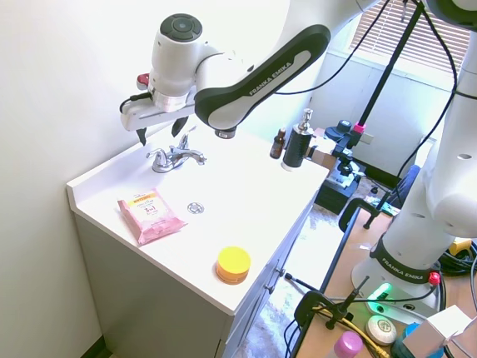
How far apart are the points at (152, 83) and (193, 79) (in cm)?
8.1
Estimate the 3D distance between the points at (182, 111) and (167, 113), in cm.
4.0
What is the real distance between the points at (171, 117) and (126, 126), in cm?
10.8
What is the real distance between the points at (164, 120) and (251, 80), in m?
0.287
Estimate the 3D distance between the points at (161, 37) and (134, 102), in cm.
15.9
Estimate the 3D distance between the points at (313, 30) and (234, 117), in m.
0.185
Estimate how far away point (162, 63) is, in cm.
58.8
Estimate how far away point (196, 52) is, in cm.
57.1
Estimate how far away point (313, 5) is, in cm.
47.6
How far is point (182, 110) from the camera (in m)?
0.760
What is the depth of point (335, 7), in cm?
47.4
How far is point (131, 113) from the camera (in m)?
0.684
